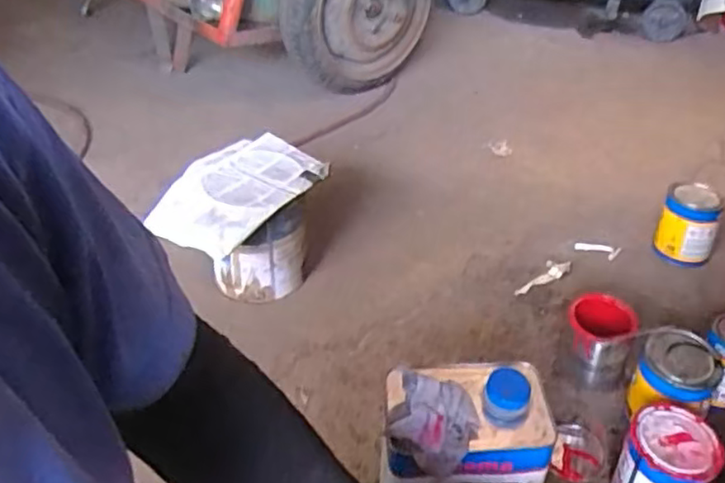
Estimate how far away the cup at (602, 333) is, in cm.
99.1
